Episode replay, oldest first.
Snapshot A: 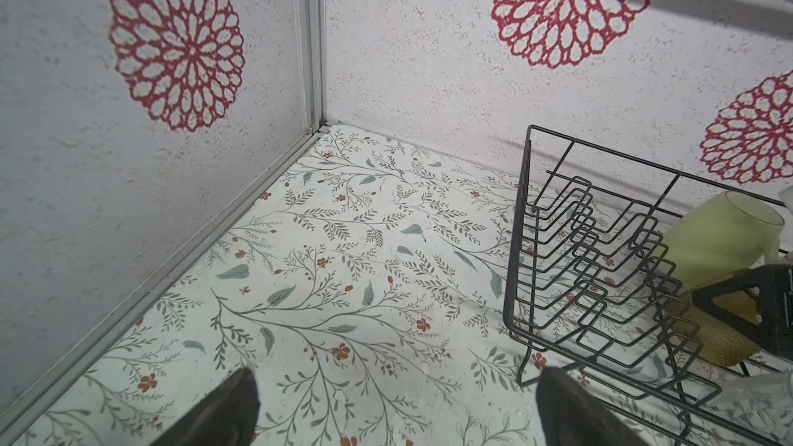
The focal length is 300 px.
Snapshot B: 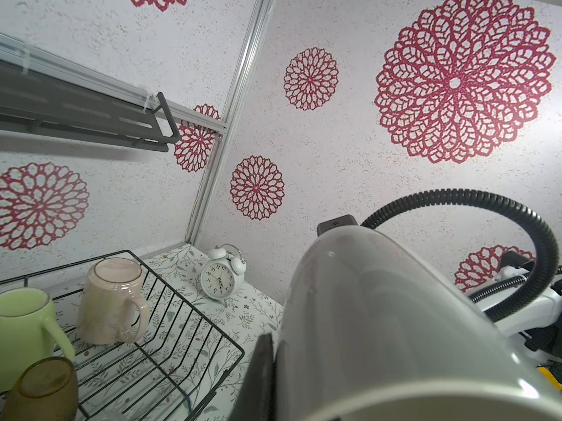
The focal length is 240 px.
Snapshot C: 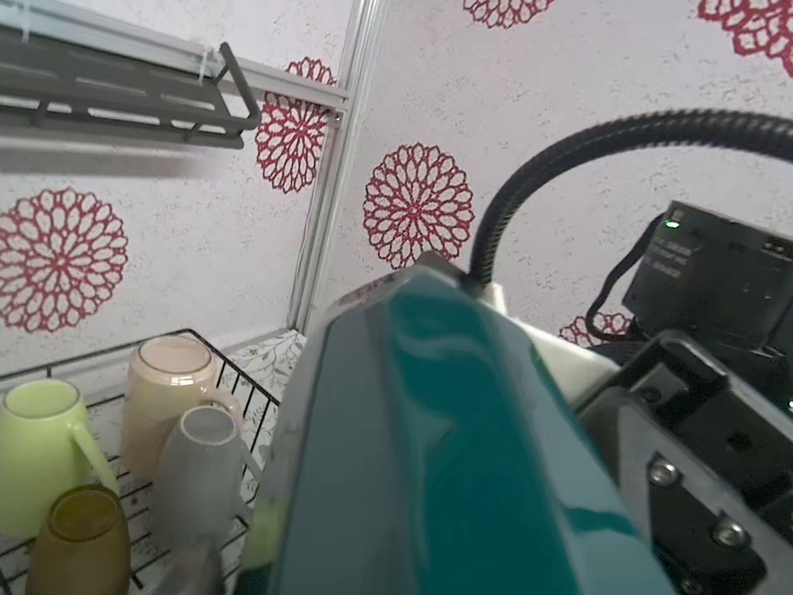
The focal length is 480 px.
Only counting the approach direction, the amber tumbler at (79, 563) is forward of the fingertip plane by 159 mm.
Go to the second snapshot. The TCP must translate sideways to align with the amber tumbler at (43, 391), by 273 mm to the left.
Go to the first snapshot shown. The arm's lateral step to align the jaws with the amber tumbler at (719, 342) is 330 mm to the right.
